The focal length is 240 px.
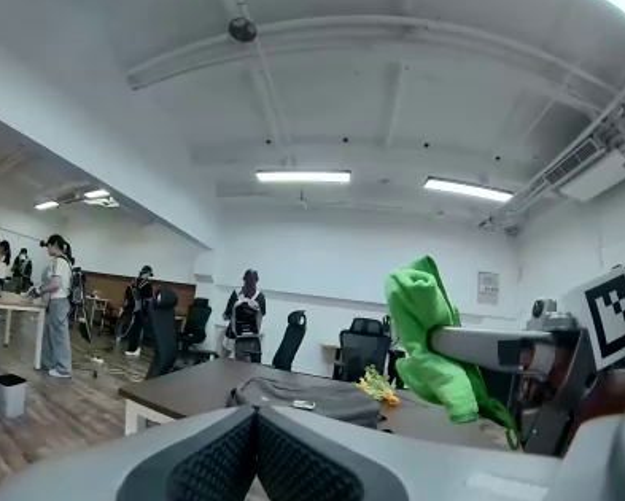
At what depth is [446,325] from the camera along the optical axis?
20.9 centimetres

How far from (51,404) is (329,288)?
12.931ft

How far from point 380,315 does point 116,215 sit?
626.2cm

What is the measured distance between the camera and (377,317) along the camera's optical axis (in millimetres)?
3943

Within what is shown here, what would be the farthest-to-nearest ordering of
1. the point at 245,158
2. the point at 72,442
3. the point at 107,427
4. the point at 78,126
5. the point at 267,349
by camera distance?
the point at 267,349 > the point at 245,158 > the point at 78,126 > the point at 107,427 > the point at 72,442

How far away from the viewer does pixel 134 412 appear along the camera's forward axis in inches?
18.96

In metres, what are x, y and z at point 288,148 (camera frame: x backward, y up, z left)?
(-3.329, 1.432, 0.292)

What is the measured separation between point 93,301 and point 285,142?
5.34 m

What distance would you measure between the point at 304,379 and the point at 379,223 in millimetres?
3612

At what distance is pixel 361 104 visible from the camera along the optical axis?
8.790 ft

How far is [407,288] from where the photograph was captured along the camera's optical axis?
19.5 cm

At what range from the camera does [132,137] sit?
2173mm

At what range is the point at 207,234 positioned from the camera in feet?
13.11

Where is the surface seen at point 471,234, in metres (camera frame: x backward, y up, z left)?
(-4.207, 0.355, -2.874)

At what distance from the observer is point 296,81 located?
242.6 cm

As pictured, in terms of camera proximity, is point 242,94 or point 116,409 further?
point 242,94

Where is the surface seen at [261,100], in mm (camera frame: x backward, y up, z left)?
(-2565, 1729, 502)

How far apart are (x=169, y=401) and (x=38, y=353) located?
267.6 cm

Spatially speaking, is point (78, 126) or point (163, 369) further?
point (78, 126)

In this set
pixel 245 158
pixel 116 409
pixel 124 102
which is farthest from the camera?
pixel 245 158

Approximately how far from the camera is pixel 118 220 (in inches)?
183.86

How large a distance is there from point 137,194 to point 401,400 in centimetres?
308.9

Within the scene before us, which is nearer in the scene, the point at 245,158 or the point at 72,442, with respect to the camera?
the point at 72,442
